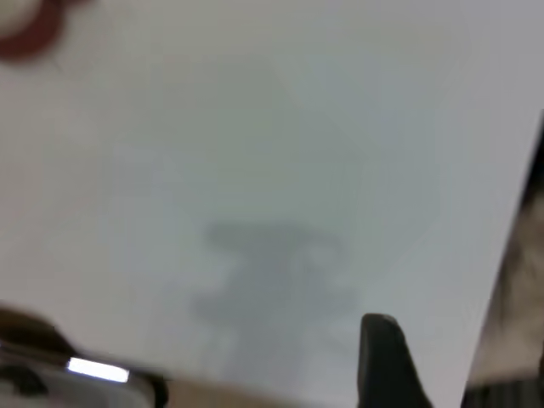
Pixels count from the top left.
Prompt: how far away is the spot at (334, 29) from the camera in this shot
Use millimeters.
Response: About 545 mm.

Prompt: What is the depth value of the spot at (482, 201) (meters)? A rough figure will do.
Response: About 0.56 m.

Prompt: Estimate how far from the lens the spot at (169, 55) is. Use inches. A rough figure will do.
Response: About 21 in.

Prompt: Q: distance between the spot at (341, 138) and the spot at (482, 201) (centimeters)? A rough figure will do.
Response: About 17 cm.

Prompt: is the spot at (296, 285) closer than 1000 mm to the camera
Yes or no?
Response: Yes.

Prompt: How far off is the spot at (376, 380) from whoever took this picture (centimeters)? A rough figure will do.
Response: About 9 cm.

